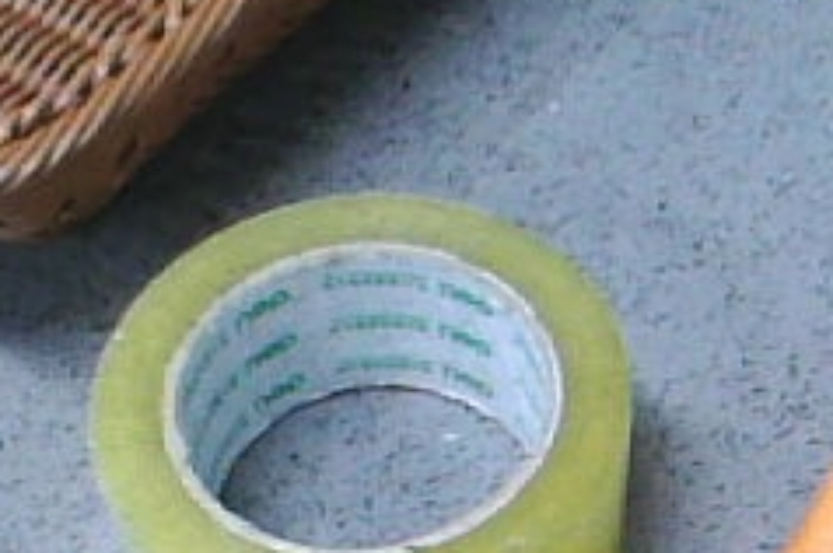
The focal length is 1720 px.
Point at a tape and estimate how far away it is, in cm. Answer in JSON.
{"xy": [309, 302], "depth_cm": 38.4}
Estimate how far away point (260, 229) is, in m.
0.381
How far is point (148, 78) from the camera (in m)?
0.390
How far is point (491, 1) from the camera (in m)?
0.494
